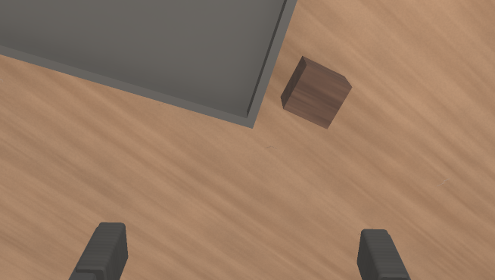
Operator: how far away is the block at pixel [315, 92] from the camera in this shot
[A] 48.4 cm
[B] 22.0 cm
[C] 14.9 cm
[D] 32.6 cm
Robot: [B]
Operator: Distance from the block at pixel [315, 92] to the surface at [240, 179]?
[A] 3.3 cm
[B] 4.7 cm
[C] 2.3 cm
[D] 6.7 cm
Robot: [D]
Operator: I'd like to know the distance between the surface at [178, 234] and the surface at [59, 130].
[A] 8.6 cm
[B] 4.1 cm
Robot: [A]
Operator: The surface at [167, 186] is how far from the surface at [312, 104]?
[A] 9.2 cm
[B] 4.4 cm
Robot: [A]
Operator: please estimate depth for the surface at [167, 186]
[A] 38.3 cm
[B] 17.6 cm
[C] 25.9 cm
Robot: [C]
Operator: Can you measure the surface at [149, 200] to the surface at [458, 101]?
[A] 4.5 cm
[B] 8.7 cm
[C] 16.9 cm
Robot: [C]
